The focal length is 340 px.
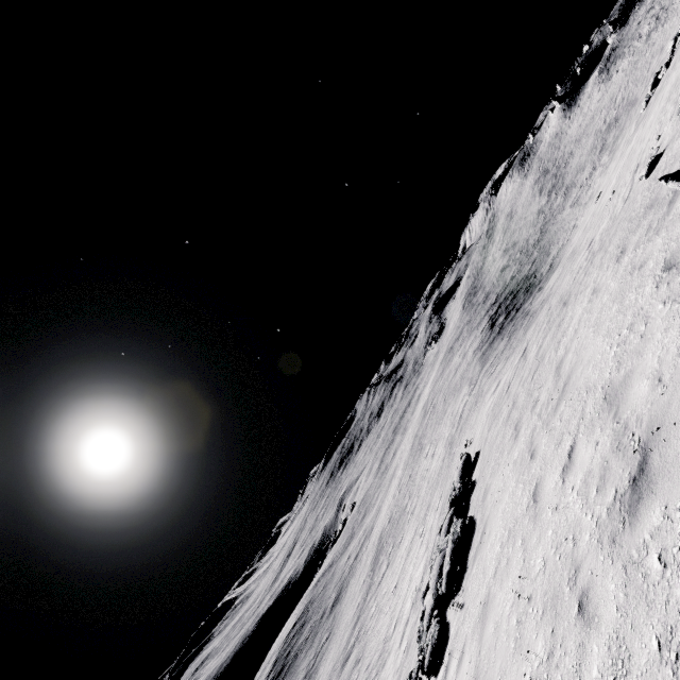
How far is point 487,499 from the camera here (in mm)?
9125

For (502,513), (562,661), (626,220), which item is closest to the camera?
(562,661)

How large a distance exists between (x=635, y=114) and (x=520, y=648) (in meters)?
43.2

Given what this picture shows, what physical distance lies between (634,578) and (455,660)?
5501 millimetres

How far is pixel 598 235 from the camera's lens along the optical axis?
14.1m

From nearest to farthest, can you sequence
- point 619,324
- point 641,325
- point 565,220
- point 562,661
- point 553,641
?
point 562,661
point 553,641
point 641,325
point 619,324
point 565,220

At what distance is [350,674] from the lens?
24031 mm

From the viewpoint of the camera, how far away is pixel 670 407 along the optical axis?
3.43 meters

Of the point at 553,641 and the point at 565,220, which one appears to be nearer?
the point at 553,641

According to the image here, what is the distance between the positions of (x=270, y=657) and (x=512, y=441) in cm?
7469

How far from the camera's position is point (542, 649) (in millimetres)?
3680

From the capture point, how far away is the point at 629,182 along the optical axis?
1314 cm

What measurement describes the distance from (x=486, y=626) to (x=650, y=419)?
4.28 metres

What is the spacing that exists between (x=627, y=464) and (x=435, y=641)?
708cm

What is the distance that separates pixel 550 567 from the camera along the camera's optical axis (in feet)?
14.1

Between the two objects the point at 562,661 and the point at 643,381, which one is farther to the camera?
the point at 643,381

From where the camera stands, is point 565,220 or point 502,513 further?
point 565,220

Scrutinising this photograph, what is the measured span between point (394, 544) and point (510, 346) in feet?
69.9

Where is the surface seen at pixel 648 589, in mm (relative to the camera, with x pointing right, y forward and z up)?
(2420, 2666, -1954)

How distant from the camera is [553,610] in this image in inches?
151

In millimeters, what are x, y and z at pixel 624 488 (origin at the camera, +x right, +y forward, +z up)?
(2996, 3584, -1562)

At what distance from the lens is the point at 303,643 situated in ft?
160

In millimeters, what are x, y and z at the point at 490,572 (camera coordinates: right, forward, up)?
(2821, 6379, -4356)
